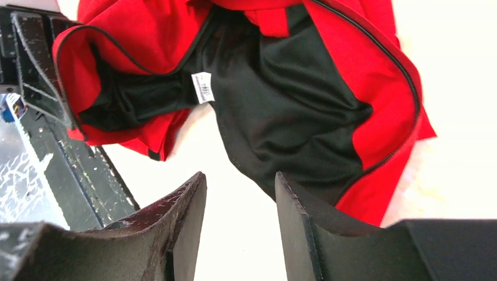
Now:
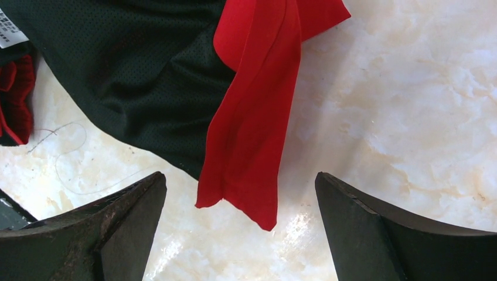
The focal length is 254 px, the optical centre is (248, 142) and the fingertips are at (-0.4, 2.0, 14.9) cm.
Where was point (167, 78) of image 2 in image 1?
[308, 147]
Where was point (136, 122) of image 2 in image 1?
[276, 170]
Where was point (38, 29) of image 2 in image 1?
[232, 99]
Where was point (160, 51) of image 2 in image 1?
[307, 130]
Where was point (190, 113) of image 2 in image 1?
[316, 174]
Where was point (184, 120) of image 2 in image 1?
[310, 177]
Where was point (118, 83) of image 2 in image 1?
[270, 142]
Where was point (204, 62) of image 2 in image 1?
[338, 145]
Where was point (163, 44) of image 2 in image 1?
[310, 126]
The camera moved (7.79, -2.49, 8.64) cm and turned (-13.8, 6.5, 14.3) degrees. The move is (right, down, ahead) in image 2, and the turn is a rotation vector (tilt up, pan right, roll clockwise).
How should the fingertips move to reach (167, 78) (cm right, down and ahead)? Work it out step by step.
Match in image 1: (308, 147)
Lens distortion: small
Corrected for the turn = (308, 147) rotated by (13.8, -6.5, -14.3) degrees = (271, 74)
Disparity in x = 271 − 167 = 104 px
Pixels from centre = 271 − 248 = 23 px
Depth = (focal length × move right − pixels from centre × move ahead) ÷ disparity = (254 × 7.79 − 23 × 8.64) ÷ 104 = (1978.66 − 198.72) ÷ 104 = 1779.94 ÷ 104 = 17.1 cm
Right of the camera = (x − centre x) × depth ÷ focal length = (167 − 248) × 17.1 ÷ 254 = -5.5 cm
Down from the camera = (y − centre y) × depth ÷ focal length = (78 − 142) × 17.1 ÷ 254 = -4.3 cm
Offset = (right, down, depth) − fingertips = (-5.5, -4.3, 17.1) − (-0.4, 2.0, 14.9) = (-5.1, -6.3, 2.2) cm
If I closed now, would that point be between the fingertips? no
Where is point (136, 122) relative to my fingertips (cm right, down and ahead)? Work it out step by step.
Match in image 1: (276, 170)
Lens distortion: small
Corrected for the turn = (276, 170) rotated by (13.8, -6.5, -14.3) degrees = (246, 105)
Disparity in x = 246 − 136 = 110 px
Pixels from centre = 246 − 248 = -2 px
Depth = (focal length × move right − pixels from centre × move ahead) ÷ disparity = (254 × 7.79 − (-2) × 8.64) ÷ 110 = (1978.66 − (-17.28)) ÷ 110 = 1995.94 ÷ 110 = 18.1 cm
Right of the camera = (x − centre x) × depth ÷ focal length = (136 − 248) × 18.1 ÷ 254 = -8.0 cm
Down from the camera = (y − centre y) × depth ÷ focal length = (122 − 142) × 18.1 ÷ 254 = -1.4 cm
Offset = (right, down, depth) − fingertips = (-8.0, -1.4, 18.1) − (-0.4, 2.0, 14.9) = (-7.6, -3.4, 3.2) cm
If I closed now, would that point be between the fingertips? no
